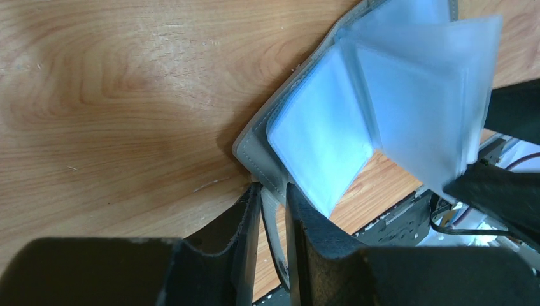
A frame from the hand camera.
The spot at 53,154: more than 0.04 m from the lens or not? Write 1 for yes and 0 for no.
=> 1
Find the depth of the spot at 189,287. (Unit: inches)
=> 1.4 in.
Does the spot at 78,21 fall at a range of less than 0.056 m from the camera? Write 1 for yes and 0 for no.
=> 0
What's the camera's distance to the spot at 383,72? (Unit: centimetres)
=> 13.2 cm.
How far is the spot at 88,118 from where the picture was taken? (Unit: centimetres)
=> 9.1 cm.
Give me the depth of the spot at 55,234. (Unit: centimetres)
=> 10.0 cm.
